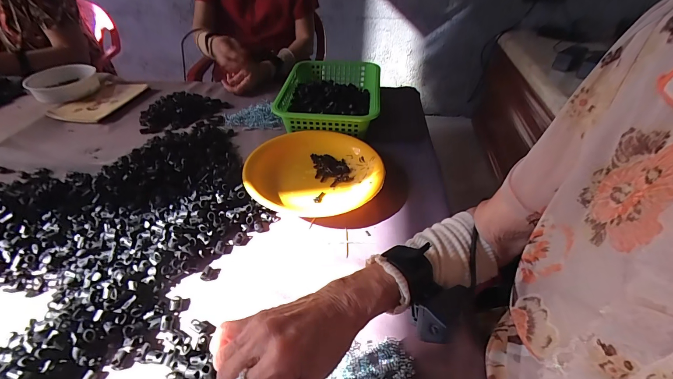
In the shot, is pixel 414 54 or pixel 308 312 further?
pixel 414 54

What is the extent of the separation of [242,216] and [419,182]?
0.32 m

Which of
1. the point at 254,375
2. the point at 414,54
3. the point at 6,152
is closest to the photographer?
the point at 254,375

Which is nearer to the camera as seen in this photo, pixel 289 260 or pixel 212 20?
pixel 289 260

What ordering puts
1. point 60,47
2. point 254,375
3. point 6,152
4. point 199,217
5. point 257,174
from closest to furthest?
1. point 254,375
2. point 199,217
3. point 257,174
4. point 6,152
5. point 60,47

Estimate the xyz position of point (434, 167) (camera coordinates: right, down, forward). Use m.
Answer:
(0.186, -0.042, 0.590)

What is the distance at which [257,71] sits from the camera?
844 mm

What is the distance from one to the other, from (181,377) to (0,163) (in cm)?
63.2

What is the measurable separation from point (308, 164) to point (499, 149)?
1314mm

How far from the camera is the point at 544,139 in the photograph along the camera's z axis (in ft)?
0.84

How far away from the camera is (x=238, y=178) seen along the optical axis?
1.717 ft

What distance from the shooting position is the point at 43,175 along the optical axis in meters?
0.58

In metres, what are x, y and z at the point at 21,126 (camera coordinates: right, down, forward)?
(-0.711, -0.141, 0.671)

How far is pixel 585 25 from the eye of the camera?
1242mm

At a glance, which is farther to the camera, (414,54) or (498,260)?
(414,54)

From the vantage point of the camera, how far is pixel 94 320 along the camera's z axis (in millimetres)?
346

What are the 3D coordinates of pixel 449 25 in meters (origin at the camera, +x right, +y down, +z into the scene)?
(0.546, -0.791, 1.512)

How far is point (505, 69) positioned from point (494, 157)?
16.04 inches

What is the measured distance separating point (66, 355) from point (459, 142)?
1654 millimetres

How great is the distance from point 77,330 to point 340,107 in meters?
0.58

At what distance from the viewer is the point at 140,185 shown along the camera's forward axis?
523mm

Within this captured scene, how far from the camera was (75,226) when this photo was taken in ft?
1.51

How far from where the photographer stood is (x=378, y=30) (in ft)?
5.22
